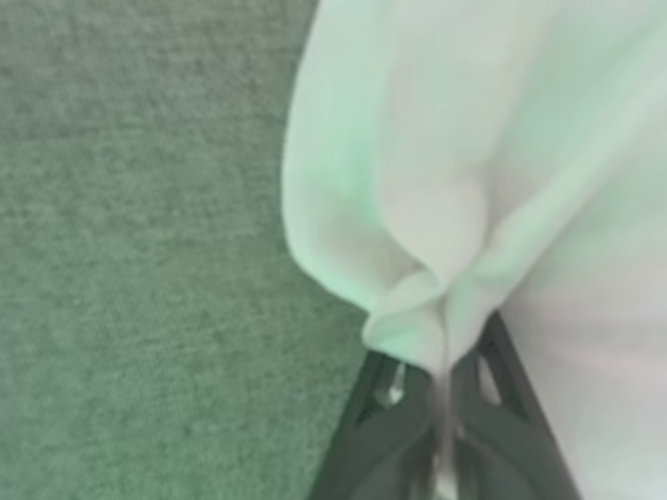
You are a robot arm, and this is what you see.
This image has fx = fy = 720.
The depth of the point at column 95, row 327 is 4.0 inches.
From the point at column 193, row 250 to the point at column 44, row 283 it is 0.8 inches.
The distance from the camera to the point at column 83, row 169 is 3.7 inches.
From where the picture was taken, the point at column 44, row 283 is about 3.9 inches away.
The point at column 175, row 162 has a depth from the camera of 3.7 inches.
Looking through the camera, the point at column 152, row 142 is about 3.6 inches away.
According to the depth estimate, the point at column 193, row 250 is 3.8 inches from the camera.
